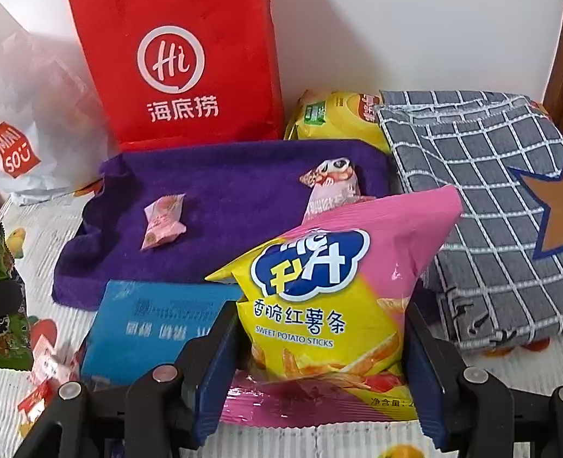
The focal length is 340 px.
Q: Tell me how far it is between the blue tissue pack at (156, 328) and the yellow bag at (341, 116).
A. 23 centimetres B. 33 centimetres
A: B. 33 centimetres
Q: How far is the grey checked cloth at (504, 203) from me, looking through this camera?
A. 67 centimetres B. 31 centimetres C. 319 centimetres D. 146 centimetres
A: B. 31 centimetres
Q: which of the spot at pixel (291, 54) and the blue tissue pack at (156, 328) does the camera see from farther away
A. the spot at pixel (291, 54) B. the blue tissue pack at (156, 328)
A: A. the spot at pixel (291, 54)
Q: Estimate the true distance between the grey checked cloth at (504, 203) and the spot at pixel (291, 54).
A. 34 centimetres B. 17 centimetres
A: A. 34 centimetres
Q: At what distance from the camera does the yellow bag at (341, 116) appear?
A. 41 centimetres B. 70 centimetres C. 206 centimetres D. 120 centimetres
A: A. 41 centimetres
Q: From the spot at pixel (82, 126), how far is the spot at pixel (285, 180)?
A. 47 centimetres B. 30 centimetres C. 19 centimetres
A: B. 30 centimetres
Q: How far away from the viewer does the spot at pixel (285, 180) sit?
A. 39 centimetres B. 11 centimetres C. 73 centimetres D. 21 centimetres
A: A. 39 centimetres
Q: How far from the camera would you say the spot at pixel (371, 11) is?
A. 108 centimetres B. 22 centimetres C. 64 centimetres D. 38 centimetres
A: D. 38 centimetres
